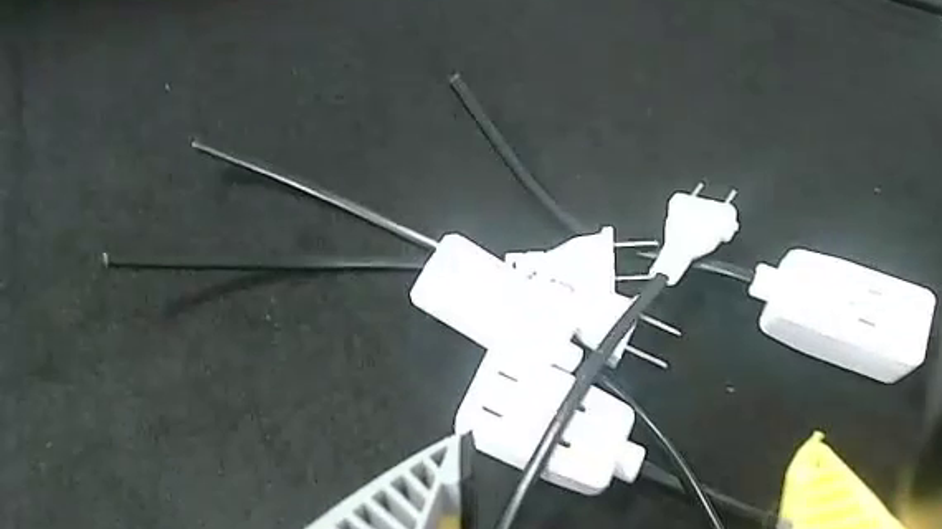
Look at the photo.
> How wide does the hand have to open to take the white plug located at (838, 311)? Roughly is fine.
Around 3 centimeters across.
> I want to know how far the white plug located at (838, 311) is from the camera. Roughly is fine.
Close to 24 centimeters.
